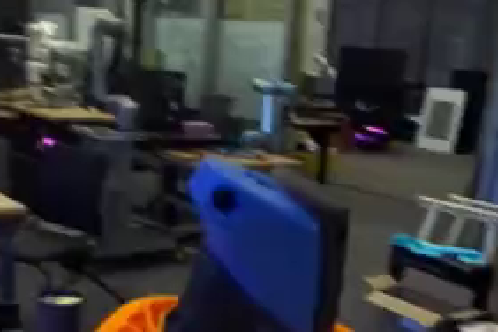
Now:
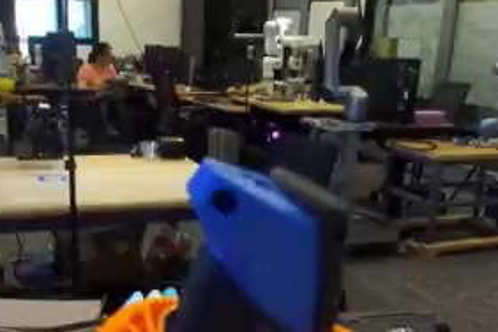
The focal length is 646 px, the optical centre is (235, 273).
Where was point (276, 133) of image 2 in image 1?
[48, 140]
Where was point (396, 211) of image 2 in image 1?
[173, 218]
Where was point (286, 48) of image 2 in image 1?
[53, 53]
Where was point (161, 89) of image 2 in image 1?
out of view
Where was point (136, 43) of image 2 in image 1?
out of view
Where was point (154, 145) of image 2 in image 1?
out of view
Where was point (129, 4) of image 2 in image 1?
out of view
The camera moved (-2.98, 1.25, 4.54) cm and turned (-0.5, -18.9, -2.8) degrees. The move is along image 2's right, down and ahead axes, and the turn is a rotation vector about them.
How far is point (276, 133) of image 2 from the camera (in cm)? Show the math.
Match in image 1: (48, 140)
Lens distortion: small
With the camera's turn undone = (48, 140) rotated by (0.5, 18.9, 2.8) degrees = (272, 136)
Parallax in x = 272 − 276 = -4 px, too small to triangulate
Depth ≈ 407.5 cm
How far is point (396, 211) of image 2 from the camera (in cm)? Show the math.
Match in image 1: (173, 218)
Lens distortion: small
With the camera's turn undone = (173, 218) rotated by (0.5, 18.9, 2.8) degrees = (392, 213)
Parallax in x = 392 − 396 = -4 px, too small to triangulate
Depth ≈ 481.6 cm
